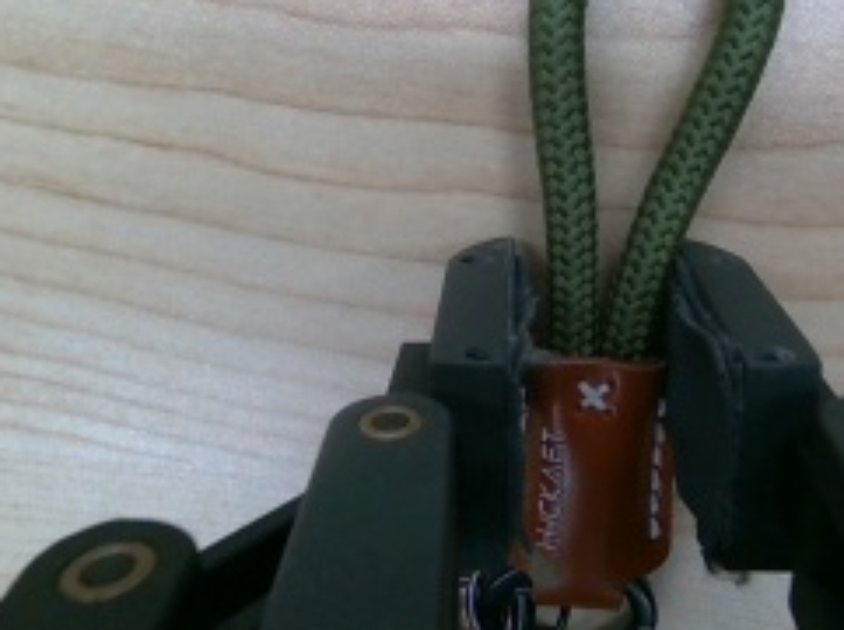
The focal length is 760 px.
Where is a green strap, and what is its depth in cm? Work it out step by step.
Pixel: (660, 232)
Edges: (534, 101), (747, 101)
Size in the image = 747 - 534 = 213 px
Physical size ≈ 2.3 cm
Distance from the camera = focal length × physical size / size in the image = 760 × 2.3 / 213 = 8.2 cm
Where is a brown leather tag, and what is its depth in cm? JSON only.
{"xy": [597, 502], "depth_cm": 8.7}
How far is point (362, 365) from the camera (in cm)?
11.2
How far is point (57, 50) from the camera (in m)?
0.102
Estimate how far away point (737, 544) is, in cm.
7.6
